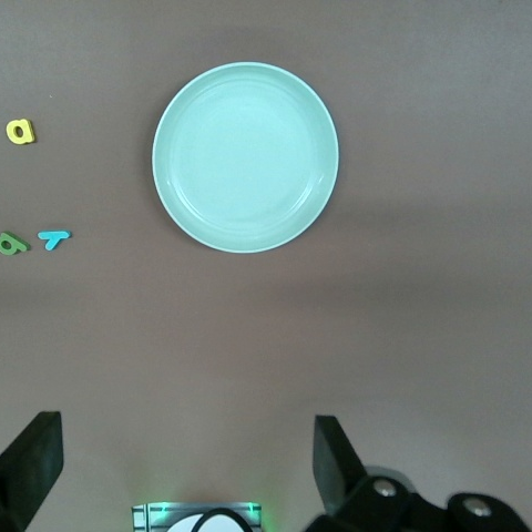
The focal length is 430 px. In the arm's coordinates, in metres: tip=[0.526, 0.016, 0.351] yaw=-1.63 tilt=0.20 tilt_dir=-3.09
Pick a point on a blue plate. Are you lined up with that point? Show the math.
Blue plate: at (245, 143)
Going straight down, the gripper lands at: (199, 226)
Gap right in the image ~ 0.053 m
Gap up in the image ~ 0.089 m
Image right, in the arm's axes = (cos(yaw), sin(yaw)) = (cos(-1.63), sin(-1.63)) = (-0.059, -0.998)
Image up, in the arm's axes = (-sin(yaw), cos(yaw)) = (0.998, -0.059)
Move = gap right * image right + gap up * image up = 0.053 * (-0.059, -0.998) + 0.089 * (0.998, -0.059) = (0.086, -0.058) m
Target = tip + move = (0.526, 0.016) + (0.086, -0.058) = (0.612, -0.042) m
Length of the move = sqrt(0.086**2 + (-0.058)**2) = 0.104 m
Lined up (within 0.02 m)? 0.104 >= 0.02, so no
